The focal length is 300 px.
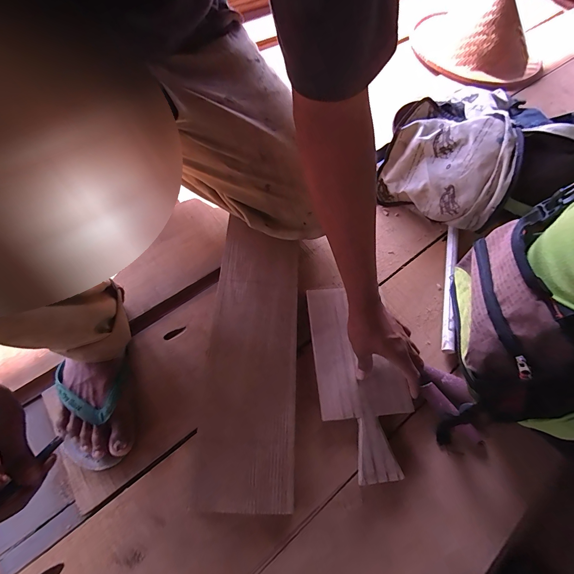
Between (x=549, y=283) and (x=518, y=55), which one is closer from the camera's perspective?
(x=549, y=283)

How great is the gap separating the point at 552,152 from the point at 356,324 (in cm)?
55.0

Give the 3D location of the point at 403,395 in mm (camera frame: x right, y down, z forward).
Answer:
(182, 169, 463)

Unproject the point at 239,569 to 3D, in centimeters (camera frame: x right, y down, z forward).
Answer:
(-5.9, 35.0, 36.8)

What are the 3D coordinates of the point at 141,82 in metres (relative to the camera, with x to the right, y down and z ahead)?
(-0.166, -0.233, 0.338)

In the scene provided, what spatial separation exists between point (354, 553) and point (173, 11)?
0.672 metres

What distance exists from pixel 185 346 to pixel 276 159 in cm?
33.0

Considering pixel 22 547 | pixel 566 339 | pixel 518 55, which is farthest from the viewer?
pixel 518 55

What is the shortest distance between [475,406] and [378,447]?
0.142 m

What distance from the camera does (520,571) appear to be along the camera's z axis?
0.427 metres

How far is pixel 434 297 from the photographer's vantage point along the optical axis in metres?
0.568

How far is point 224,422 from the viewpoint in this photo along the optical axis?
42.5 centimetres

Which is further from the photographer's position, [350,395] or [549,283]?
[350,395]

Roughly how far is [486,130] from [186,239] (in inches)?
22.02

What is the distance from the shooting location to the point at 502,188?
478mm

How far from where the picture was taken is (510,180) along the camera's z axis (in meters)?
0.472

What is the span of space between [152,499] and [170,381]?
0.156m

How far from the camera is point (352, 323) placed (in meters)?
0.431

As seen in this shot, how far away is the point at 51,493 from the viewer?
1.346 ft

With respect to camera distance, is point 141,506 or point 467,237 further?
point 467,237

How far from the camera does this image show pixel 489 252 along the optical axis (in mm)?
423

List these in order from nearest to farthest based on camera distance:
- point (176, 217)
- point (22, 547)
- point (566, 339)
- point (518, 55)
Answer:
point (566, 339)
point (22, 547)
point (176, 217)
point (518, 55)

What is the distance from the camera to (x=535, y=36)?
119.9 cm
